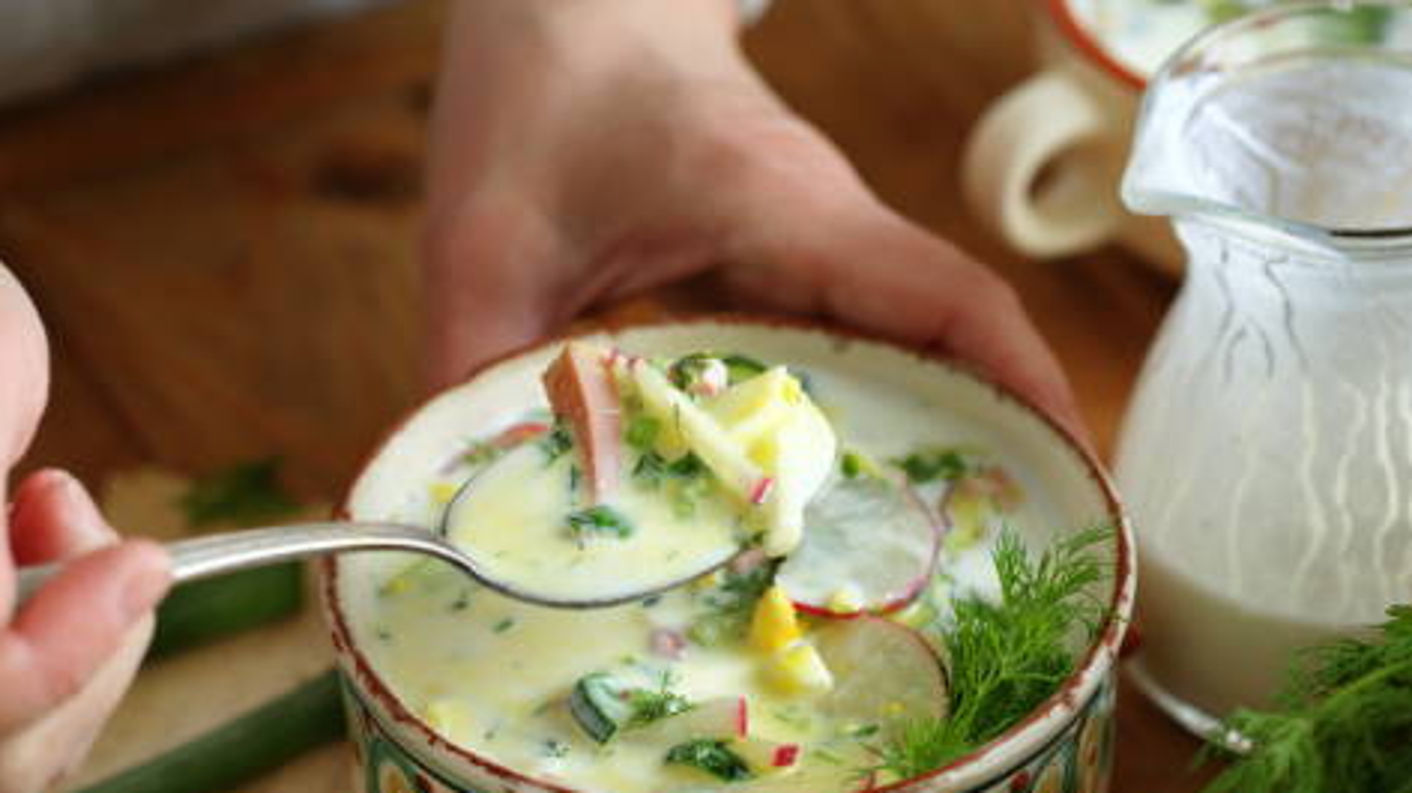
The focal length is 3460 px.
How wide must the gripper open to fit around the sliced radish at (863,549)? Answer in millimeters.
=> 32 mm
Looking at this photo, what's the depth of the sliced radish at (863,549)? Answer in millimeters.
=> 662 mm
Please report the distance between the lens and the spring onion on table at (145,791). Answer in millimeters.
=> 702 mm
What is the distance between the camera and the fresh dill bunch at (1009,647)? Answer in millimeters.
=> 626 mm
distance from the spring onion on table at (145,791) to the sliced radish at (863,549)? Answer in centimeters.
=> 15.6 cm
